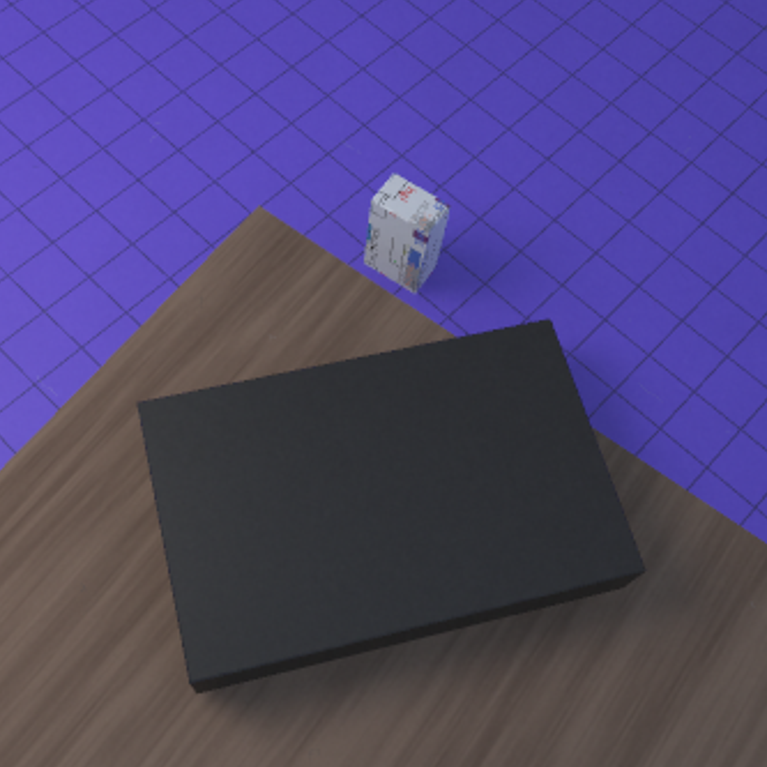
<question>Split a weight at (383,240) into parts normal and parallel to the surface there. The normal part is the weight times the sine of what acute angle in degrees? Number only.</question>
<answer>0</answer>
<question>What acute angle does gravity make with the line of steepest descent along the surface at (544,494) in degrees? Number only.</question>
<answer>90</answer>
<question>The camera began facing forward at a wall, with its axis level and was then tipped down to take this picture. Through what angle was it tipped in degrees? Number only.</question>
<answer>63</answer>
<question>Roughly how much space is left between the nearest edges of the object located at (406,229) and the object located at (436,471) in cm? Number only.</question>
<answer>4</answer>
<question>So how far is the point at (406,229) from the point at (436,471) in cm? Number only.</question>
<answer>11</answer>
